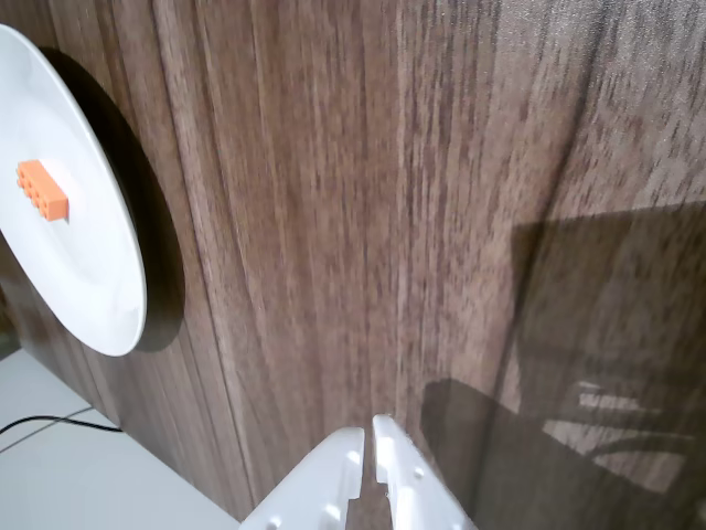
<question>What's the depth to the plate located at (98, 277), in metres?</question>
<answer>about 0.232 m</answer>
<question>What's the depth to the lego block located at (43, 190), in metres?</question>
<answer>about 0.213 m</answer>
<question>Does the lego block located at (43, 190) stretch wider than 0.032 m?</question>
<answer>no</answer>
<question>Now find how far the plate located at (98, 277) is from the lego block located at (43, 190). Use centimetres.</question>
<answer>about 5.5 cm</answer>
